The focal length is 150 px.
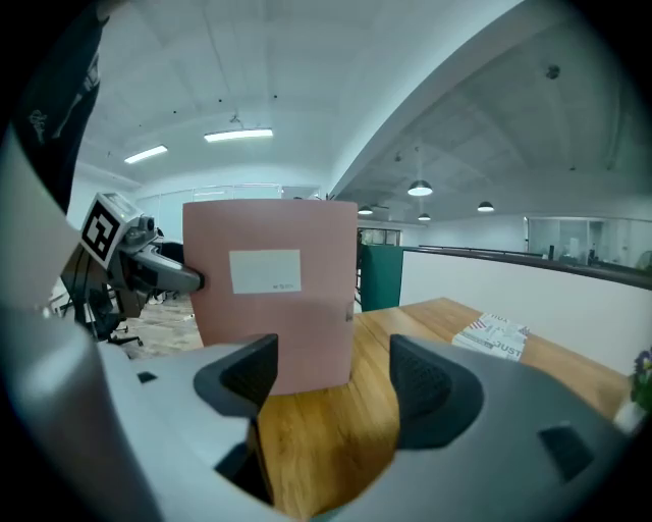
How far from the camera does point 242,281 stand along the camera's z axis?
0.587 ft

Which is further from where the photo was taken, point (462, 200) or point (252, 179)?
point (462, 200)

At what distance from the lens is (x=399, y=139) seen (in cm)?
259.1

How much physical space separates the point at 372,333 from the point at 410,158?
14.003 feet

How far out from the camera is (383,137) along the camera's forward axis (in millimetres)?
1264

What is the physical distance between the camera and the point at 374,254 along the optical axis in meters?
1.388

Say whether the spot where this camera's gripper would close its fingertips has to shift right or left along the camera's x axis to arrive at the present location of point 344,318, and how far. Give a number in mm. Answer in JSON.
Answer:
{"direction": "right", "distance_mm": 25}

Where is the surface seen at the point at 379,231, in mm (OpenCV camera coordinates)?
(1960, -1117, 6306)

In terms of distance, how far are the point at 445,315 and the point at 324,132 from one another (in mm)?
3740

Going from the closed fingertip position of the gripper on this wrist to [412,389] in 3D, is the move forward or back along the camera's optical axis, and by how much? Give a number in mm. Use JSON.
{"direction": "back", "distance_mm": 49}

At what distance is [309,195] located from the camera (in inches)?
131.23

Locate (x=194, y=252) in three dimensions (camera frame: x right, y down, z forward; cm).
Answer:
(-17.8, -0.8, 15.8)

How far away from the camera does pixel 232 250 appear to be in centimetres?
17.1

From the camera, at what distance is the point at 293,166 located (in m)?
3.015

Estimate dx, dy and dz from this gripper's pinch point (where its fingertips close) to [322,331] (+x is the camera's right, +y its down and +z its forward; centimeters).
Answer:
(-0.9, 5.6, 11.0)

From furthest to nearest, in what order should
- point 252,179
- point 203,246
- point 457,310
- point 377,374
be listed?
point 252,179 > point 457,310 > point 377,374 > point 203,246

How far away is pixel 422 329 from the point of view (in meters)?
0.413

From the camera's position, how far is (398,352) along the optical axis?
7.4cm

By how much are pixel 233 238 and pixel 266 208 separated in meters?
0.054

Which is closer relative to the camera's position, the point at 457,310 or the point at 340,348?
the point at 340,348

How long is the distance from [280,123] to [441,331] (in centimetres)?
380.0

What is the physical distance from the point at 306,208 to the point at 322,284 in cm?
10.3

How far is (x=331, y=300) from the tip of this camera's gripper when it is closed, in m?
0.107

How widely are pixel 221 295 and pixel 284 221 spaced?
12.7 cm

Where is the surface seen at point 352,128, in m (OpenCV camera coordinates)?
(0.280, -1.815, 1.781)

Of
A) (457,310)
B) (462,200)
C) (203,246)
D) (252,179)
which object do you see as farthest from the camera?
(462,200)
